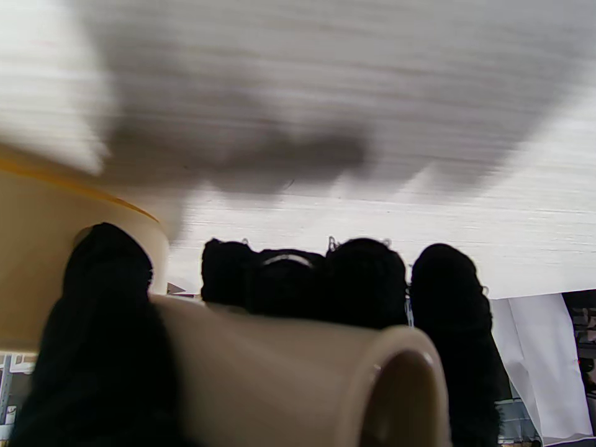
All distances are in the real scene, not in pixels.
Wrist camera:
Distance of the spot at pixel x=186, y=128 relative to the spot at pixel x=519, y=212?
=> 5.3 in
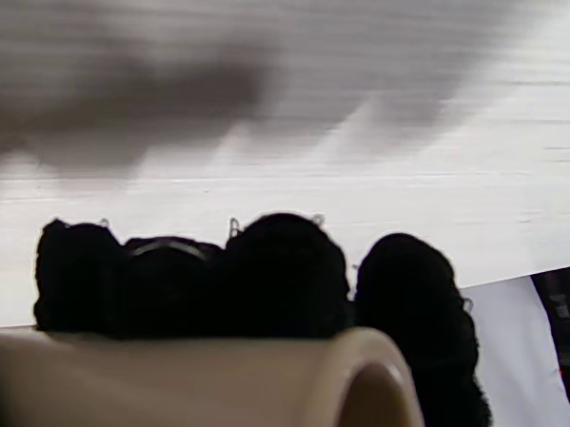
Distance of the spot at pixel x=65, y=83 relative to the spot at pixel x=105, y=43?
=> 0.6 in
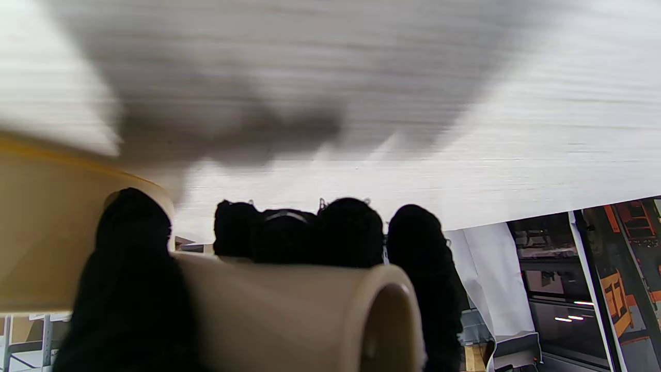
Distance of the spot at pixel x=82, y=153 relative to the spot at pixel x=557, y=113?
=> 6.4 in
